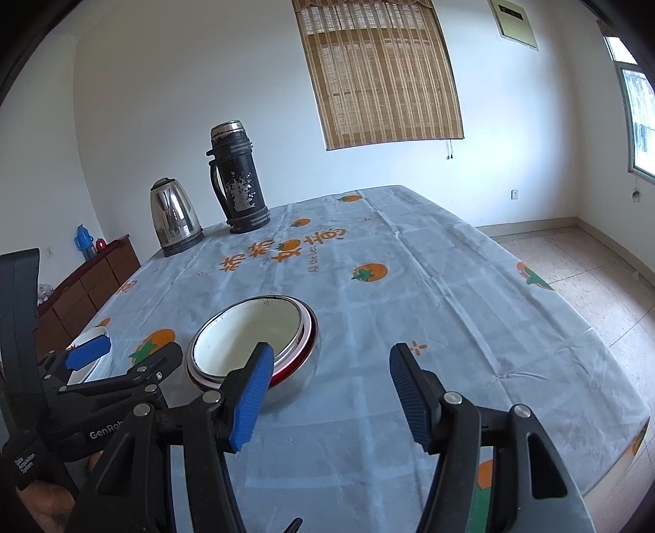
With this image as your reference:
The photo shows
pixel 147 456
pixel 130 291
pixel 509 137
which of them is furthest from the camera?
pixel 509 137

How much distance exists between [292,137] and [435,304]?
6.038ft

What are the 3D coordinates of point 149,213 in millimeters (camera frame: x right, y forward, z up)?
(-1743, 1902, 664)

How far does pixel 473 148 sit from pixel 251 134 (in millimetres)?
1859

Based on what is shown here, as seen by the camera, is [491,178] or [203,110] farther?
[491,178]

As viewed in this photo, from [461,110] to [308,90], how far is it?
1.277m

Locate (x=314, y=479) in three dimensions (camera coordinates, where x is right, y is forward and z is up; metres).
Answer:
(-0.012, 0.147, -0.149)

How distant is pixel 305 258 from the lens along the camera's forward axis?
46.7 cm

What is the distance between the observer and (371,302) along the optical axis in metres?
0.321

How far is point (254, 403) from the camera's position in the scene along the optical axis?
8.6cm

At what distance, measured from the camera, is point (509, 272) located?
0.309m

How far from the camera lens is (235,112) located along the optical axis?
1.536 m

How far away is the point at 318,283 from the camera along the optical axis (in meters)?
0.383

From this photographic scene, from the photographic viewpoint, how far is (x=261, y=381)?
0.325 feet

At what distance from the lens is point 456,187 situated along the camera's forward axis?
1.894m

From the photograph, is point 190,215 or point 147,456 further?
point 190,215

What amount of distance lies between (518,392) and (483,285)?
0.171 meters

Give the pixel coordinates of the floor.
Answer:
[594,278]
